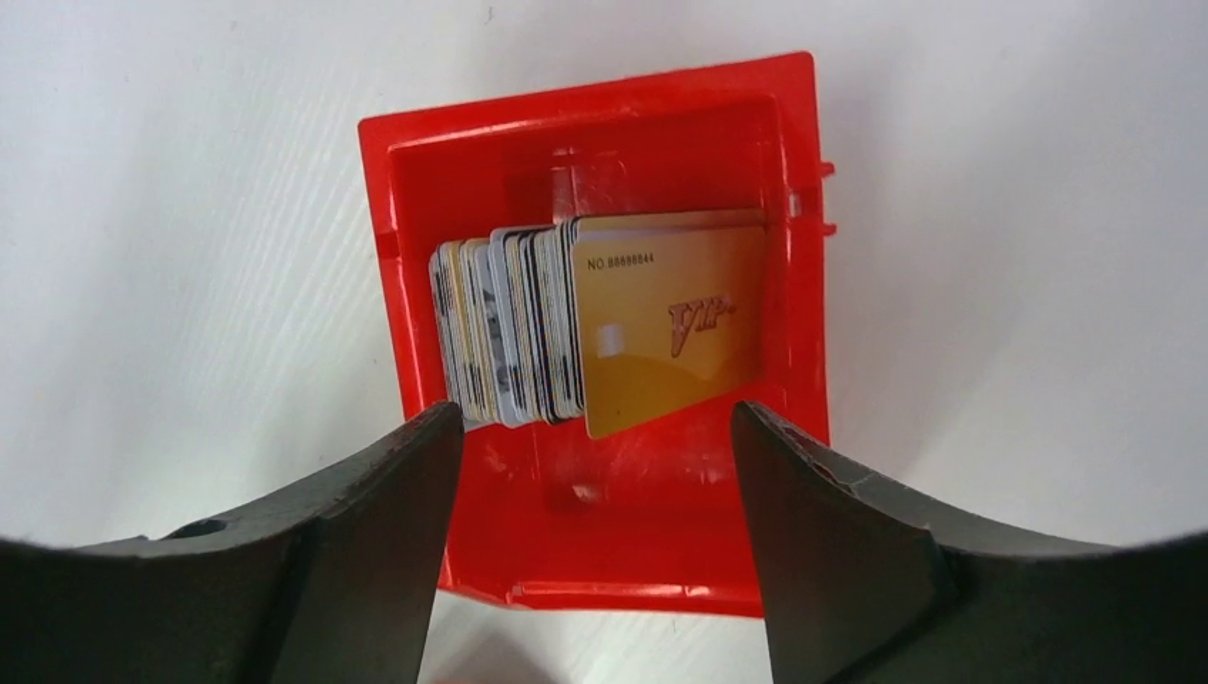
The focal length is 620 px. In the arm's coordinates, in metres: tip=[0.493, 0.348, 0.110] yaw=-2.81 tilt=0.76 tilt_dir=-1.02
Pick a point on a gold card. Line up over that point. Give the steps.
Gold card: pixel (668, 285)
Going straight down, the gripper lands at: (613, 390)
Gap right in the picture ≈ 0.014 m
Gap up in the picture ≈ 0.028 m
Picture right, in the arm's axes = (cos(yaw), sin(yaw)) = (cos(-2.81), sin(-2.81)) = (-0.946, -0.326)
Picture up, in the arm's axes = (-sin(yaw), cos(yaw)) = (0.326, -0.946)
Move = gap right × picture right + gap up × picture up = 0.014 × (-0.946, -0.326) + 0.028 × (0.326, -0.946) = (-0.004, -0.031) m
New position = tip + move = (0.493, 0.348) + (-0.004, -0.031) = (0.489, 0.317) m
Distance to move = √((-0.004)² + (-0.031)²) = 0.031 m
Lined up before moving (within 0.02 m)? 0.031 ≥ 0.02, so no
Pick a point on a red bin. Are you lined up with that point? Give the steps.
Red bin: pixel (597, 523)
Going straight down, the gripper lands at: (613, 390)
Gap right in the picture ≈ -0.018 m
Gap up in the picture ≈ -0.072 m
Picture right, in the arm's axes = (cos(yaw), sin(yaw)) = (cos(-2.81), sin(-2.81)) = (-0.946, -0.326)
Picture up, in the arm's axes = (-sin(yaw), cos(yaw)) = (0.326, -0.946)
Move = gap right × picture right + gap up × picture up = -0.018 × (-0.946, -0.326) + (-0.072) × (0.326, -0.946) = (-0.006, 0.074) m
New position = tip + move = (0.493, 0.348) + (-0.006, 0.074) = (0.487, 0.422) m
Distance to move = √((-0.006)² + 0.074²) = 0.074 m
Lined up (within 0.02 m)? 0.074 ≥ 0.02, so no
